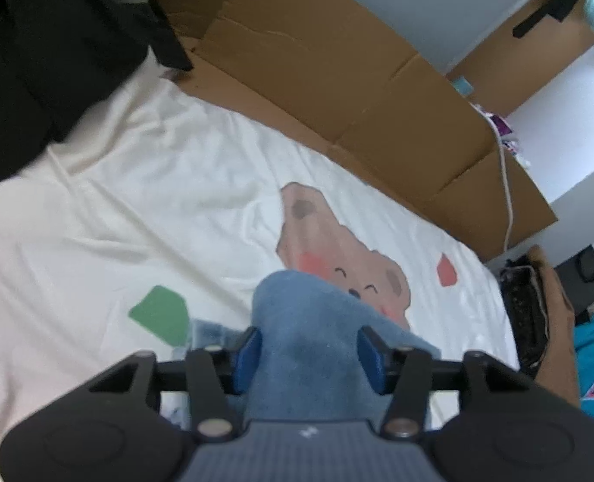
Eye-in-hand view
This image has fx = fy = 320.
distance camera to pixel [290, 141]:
408 millimeters.
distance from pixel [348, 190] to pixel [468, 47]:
347 millimeters.
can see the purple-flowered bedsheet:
No.
